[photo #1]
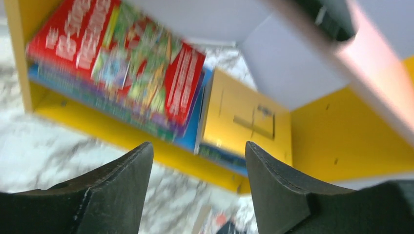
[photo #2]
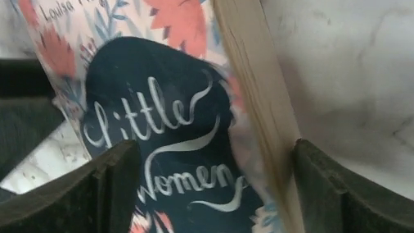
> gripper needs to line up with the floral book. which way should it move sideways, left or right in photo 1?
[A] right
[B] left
[B]
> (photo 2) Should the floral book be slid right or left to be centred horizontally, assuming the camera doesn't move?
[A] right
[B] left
[A]
